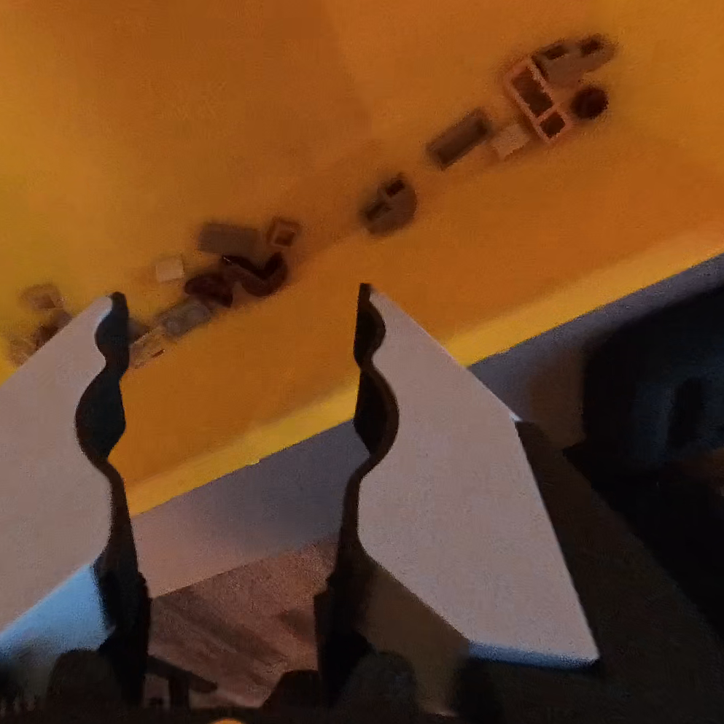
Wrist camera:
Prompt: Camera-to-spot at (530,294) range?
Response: From the viewpoint of this photo, the spot at (530,294) is 15.2cm away.

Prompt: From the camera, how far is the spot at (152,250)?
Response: In this image, the depth of the spot at (152,250) is roughly 16.0cm.

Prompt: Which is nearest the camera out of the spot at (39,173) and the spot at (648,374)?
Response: Comparing the spot at (39,173) and the spot at (648,374), the smaller distance from the camera belongs to the spot at (39,173).

